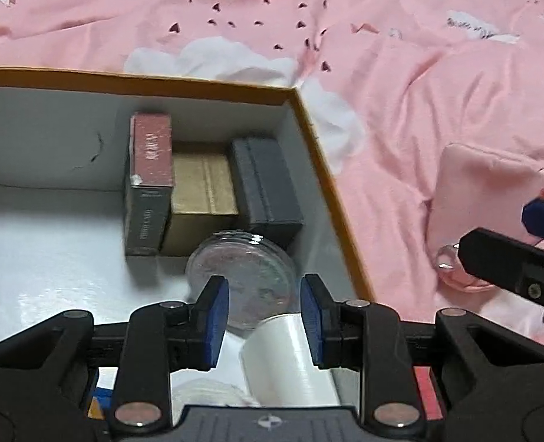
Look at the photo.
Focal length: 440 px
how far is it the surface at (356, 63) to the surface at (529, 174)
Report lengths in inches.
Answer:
9.4
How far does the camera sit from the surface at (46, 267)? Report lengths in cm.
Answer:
27.3
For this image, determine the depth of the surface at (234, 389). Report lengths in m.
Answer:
0.246
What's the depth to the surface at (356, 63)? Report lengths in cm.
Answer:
46.1
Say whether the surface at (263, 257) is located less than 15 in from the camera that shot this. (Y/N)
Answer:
Y
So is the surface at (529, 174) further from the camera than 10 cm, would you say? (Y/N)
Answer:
Y
